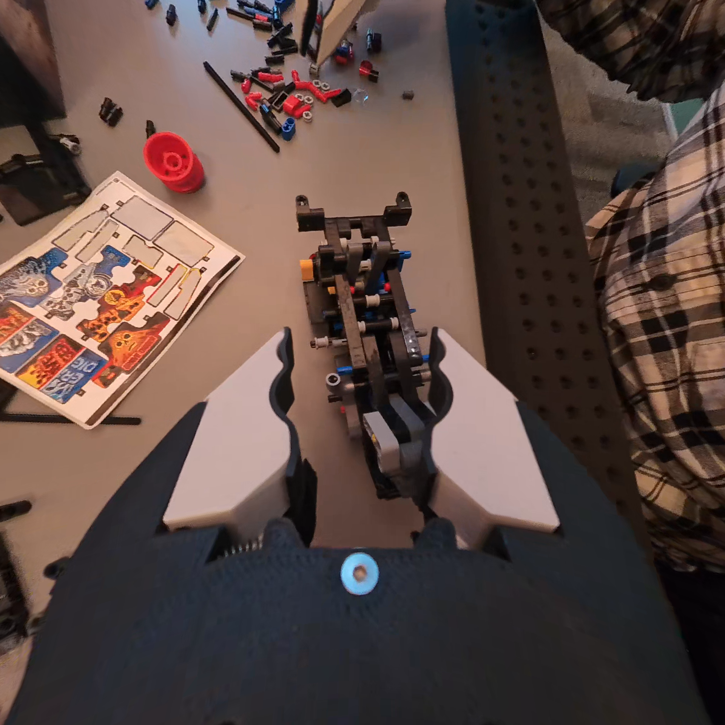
1. For this image, determine the depth of the surface at (637,28).
(a) 0.284 meters
(b) 0.159 meters
(c) 0.089 meters
a
2. I need to know which of the surface at (467,59) and the surface at (268,190) is farther from the camera.
(a) the surface at (467,59)
(b) the surface at (268,190)
a
3. What is the distance between the camera and the surface at (283,81)?
(a) 0.642 meters
(b) 0.254 meters
(c) 0.404 meters
b
4. I want to know how far the surface at (312,388) is from the camera.
(a) 0.372 meters
(b) 0.118 meters
(c) 0.066 meters
(d) 0.209 meters
d
5. I'm checking: the surface at (280,135) further than 0.11 meters from the camera?
(a) No
(b) Yes
b
6. Give an estimate of the distance between the surface at (268,190) and the surface at (312,388).
(a) 0.302 meters
(b) 0.158 meters
b
7. Is the separation between the surface at (480,153) and the camera under 0.5 meters?
(a) Yes
(b) No
a
